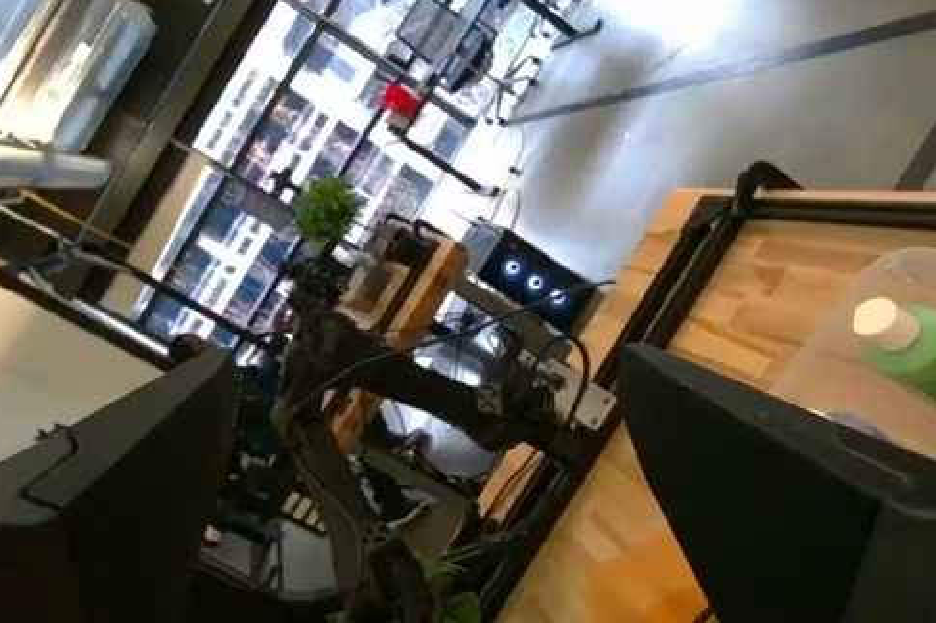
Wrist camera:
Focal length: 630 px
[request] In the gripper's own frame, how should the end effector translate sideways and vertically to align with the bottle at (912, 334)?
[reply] Shift 31.4 cm to the right and 11.3 cm down.
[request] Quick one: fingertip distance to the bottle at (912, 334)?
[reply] The gap is 41.5 cm.
